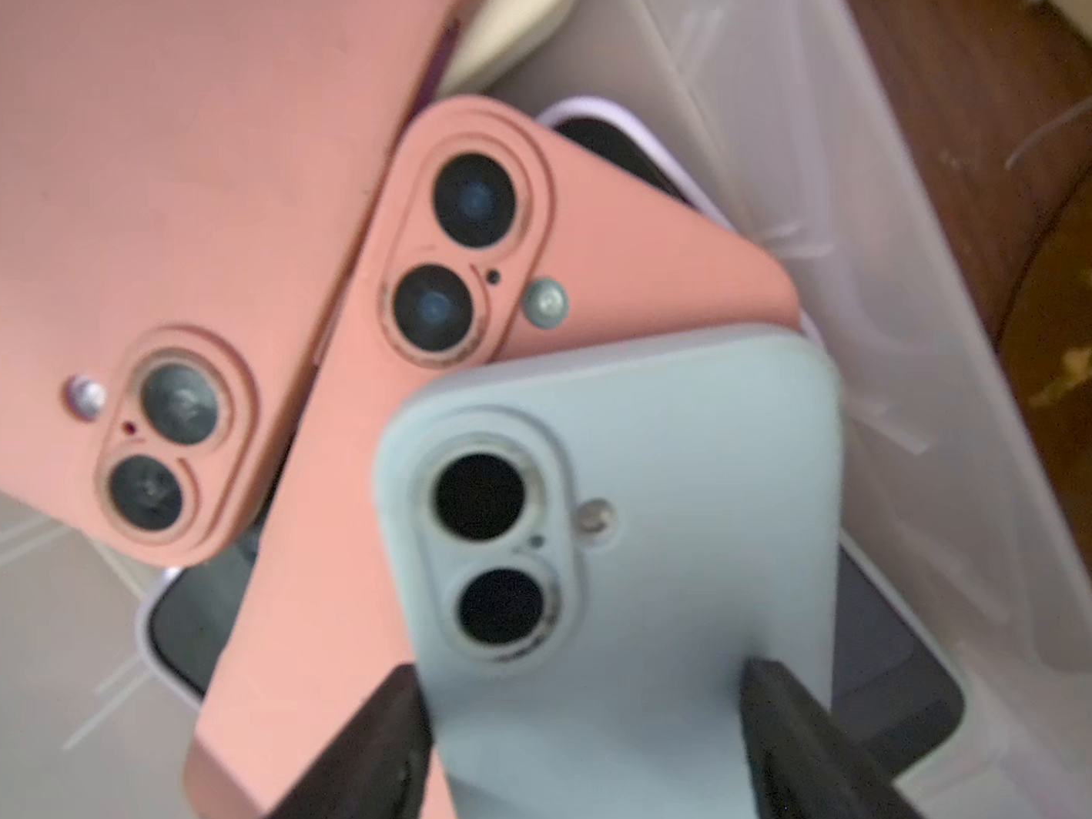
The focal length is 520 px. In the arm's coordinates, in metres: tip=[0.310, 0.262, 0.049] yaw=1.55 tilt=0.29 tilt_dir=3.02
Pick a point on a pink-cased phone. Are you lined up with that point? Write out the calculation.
Pink-cased phone: pixel (145, 111)
Going straight down, the gripper lands at: (559, 695)
Offset right in the picture ≈ -0.073 m
Offset up in the picture ≈ 0.097 m
Picture right, in the arm's axes = (cos(yaw), sin(yaw)) = (cos(1.55), sin(1.55)) = (0.021, 1.000)
Picture up, in the arm's axes = (-sin(yaw), cos(yaw)) = (-1.000, 0.021)
Move = offset right · picture right + offset up · picture up = -0.073 · (0.021, 1.000) + 0.097 · (-1.000, 0.021) = (-0.099, -0.071) m
Target = tip + move = (0.310, 0.262) + (-0.099, -0.071) = (0.211, 0.191) m
Distance to move = √((-0.099)² + (-0.071)²) = 0.122 m
Lined up (within 0.02 m)? 0.122 ≥ 0.02, so no
